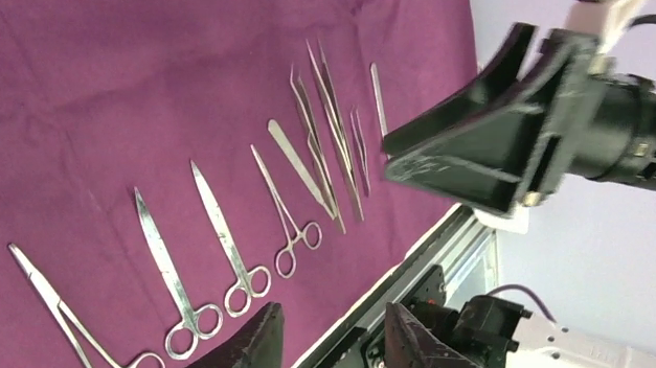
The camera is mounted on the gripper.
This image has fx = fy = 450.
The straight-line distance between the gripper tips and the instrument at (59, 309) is 211 millimeters.
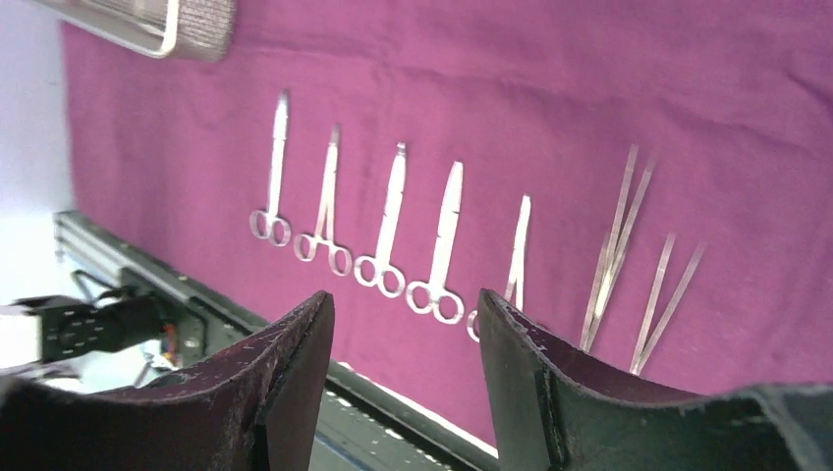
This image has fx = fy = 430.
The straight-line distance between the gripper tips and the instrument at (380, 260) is 239 millimeters.
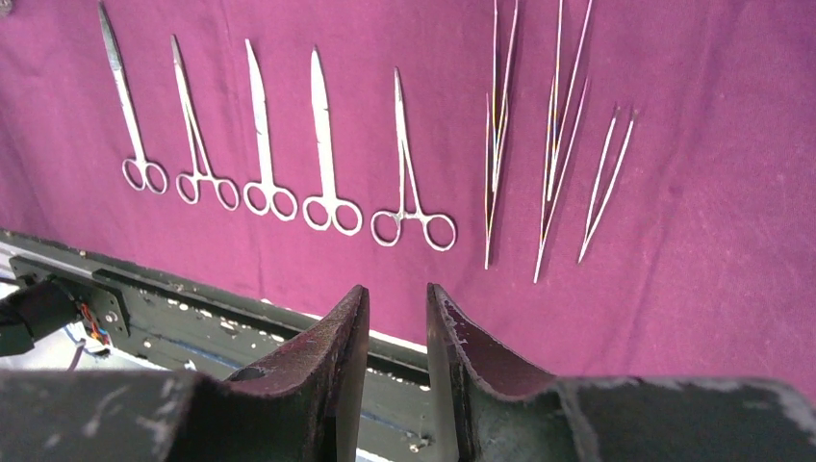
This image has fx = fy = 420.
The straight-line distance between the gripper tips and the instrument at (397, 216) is 160 millimeters.
